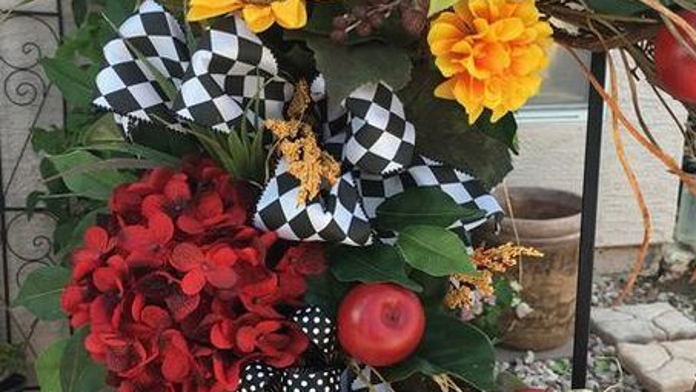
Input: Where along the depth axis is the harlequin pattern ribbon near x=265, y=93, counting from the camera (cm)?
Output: 93.3 cm.
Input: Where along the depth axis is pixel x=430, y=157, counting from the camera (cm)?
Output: 98.9 cm.
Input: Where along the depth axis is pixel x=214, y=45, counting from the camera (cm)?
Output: 88.6 cm.
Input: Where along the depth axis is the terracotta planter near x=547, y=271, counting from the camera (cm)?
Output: 280.3 cm.
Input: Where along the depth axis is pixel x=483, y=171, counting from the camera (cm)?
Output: 99.6 cm.
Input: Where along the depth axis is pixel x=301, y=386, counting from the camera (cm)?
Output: 92.4 cm.
